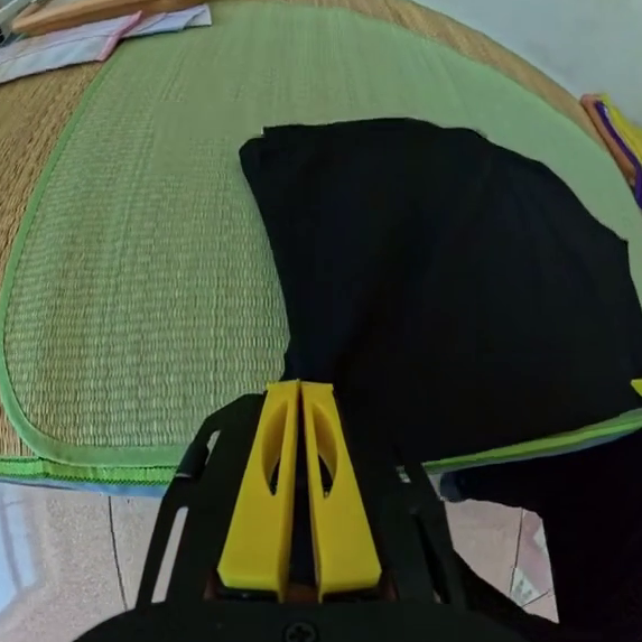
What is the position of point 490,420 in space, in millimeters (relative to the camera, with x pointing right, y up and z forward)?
(210, -112, 344)

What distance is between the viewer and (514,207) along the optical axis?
0.478 meters

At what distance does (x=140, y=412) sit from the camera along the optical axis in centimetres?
26.0

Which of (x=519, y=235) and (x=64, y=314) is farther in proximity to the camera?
(x=519, y=235)

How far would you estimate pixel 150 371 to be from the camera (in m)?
0.276

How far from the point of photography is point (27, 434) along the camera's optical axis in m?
0.213

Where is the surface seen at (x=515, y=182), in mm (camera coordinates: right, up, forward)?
(356, 274, 508)

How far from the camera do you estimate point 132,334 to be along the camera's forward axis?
28.4 cm

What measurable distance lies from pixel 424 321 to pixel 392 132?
307 millimetres

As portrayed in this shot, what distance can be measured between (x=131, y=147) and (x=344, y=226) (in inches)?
12.41

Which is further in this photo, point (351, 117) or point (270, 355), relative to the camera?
point (351, 117)

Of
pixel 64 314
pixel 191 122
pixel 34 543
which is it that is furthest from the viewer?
pixel 34 543

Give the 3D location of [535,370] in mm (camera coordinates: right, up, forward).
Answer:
(303, -53, 387)

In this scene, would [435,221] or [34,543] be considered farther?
[34,543]

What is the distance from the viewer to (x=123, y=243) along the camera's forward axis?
315 millimetres

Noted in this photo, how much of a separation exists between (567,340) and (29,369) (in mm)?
726

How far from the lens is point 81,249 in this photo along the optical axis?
11.76 inches

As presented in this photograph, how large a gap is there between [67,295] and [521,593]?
7.113ft

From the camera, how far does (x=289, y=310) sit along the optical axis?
0.315 m

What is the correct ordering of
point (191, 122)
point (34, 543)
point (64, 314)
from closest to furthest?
point (64, 314), point (191, 122), point (34, 543)

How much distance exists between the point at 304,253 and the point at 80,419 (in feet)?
0.929

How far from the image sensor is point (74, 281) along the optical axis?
0.933 ft

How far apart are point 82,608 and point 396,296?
59.29 inches
